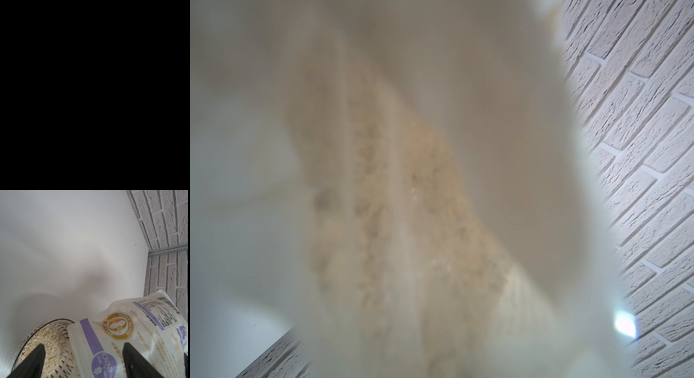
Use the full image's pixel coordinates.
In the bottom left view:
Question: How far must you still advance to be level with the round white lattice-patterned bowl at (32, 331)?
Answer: Around 3.2 centimetres forward.

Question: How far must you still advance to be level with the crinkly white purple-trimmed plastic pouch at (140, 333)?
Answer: Around 3.5 centimetres forward.

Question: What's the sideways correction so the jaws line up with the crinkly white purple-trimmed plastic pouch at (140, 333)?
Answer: That's 7.3 centimetres to the right.

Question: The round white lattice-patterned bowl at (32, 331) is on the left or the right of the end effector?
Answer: Confirmed: left.

